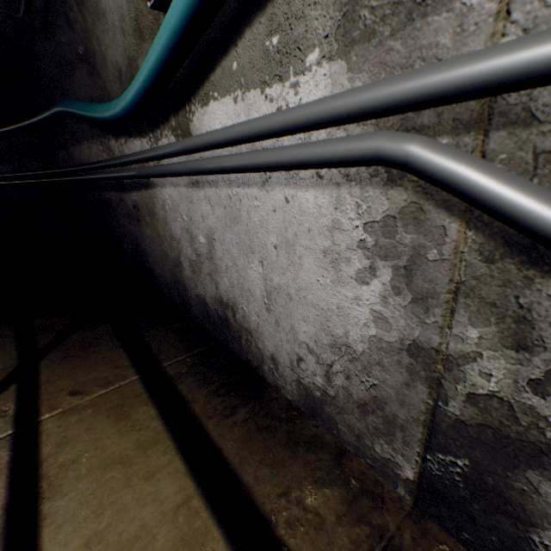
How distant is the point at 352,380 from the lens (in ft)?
3.11

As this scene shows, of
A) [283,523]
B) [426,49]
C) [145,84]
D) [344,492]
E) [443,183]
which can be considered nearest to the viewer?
[443,183]

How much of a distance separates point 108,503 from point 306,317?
3.01 ft

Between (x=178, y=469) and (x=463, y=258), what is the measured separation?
1.15m

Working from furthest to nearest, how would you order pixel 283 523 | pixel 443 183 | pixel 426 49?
1. pixel 283 523
2. pixel 426 49
3. pixel 443 183

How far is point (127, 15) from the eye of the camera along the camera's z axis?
1.44 meters

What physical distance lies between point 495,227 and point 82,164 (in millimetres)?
3210

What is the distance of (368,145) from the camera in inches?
22.9

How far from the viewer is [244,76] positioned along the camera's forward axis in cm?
95

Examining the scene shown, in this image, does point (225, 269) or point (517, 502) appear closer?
point (517, 502)

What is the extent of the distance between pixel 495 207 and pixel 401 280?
29 cm

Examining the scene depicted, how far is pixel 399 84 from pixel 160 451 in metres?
1.38

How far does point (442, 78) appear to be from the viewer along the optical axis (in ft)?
1.48

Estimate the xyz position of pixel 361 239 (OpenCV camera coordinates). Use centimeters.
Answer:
(24, -10, 77)

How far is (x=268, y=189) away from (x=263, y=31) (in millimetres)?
460

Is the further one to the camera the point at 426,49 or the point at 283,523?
the point at 283,523

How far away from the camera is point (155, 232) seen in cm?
214

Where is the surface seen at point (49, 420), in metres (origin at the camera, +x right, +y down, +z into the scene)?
(-1.03, 0.66, 1.25)

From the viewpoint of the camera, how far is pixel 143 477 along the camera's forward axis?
998 mm

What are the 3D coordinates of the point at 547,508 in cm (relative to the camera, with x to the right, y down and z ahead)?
(58, 50, 59)

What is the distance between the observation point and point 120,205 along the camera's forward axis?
2.51 metres

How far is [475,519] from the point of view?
726 millimetres

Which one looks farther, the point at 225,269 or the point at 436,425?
the point at 225,269
